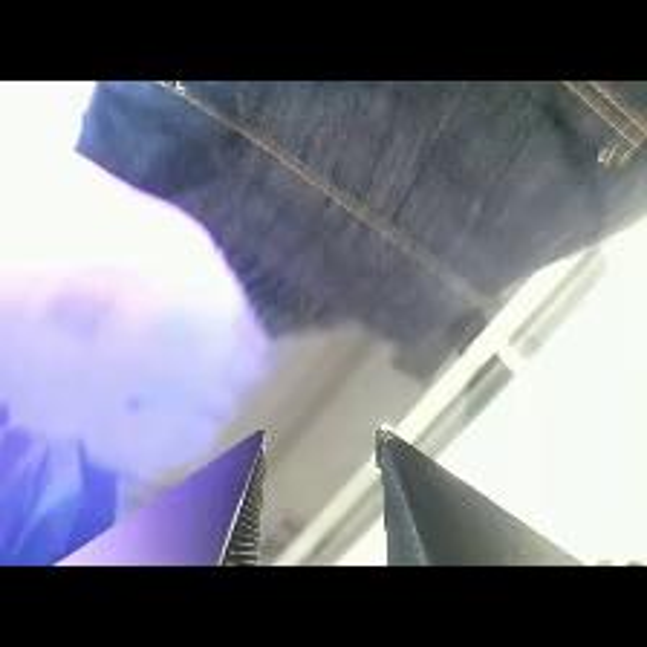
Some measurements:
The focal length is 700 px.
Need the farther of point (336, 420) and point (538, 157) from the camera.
Point (336, 420)

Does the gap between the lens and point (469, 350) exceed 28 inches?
No

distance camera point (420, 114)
11.3 inches

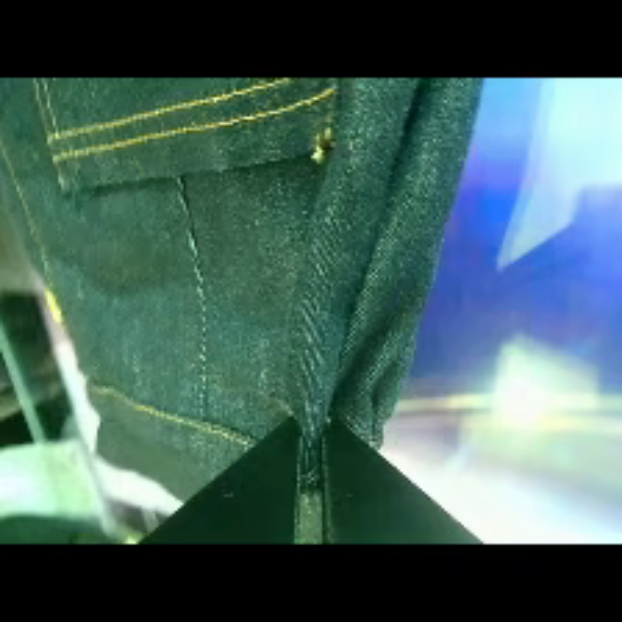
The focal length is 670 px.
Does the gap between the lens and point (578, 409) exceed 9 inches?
No

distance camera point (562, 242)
6.2 inches

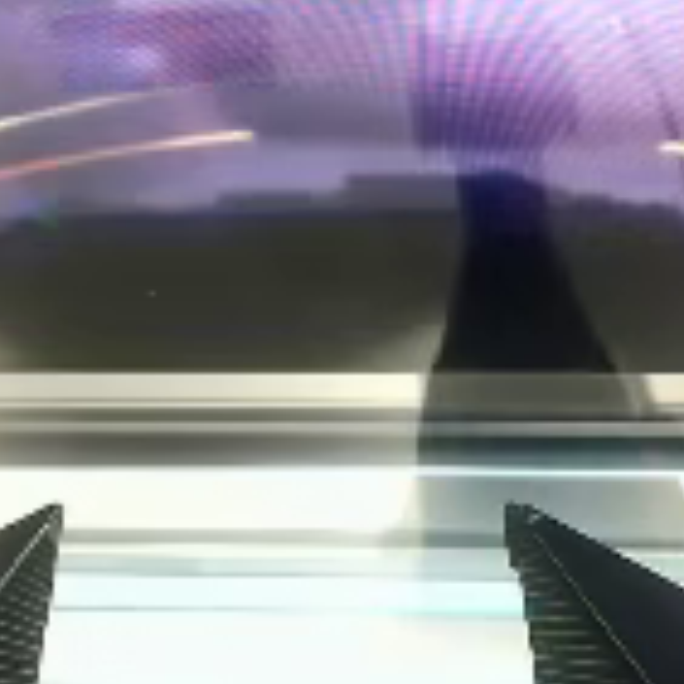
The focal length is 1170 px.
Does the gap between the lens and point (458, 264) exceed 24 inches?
No

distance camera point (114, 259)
10.8 inches

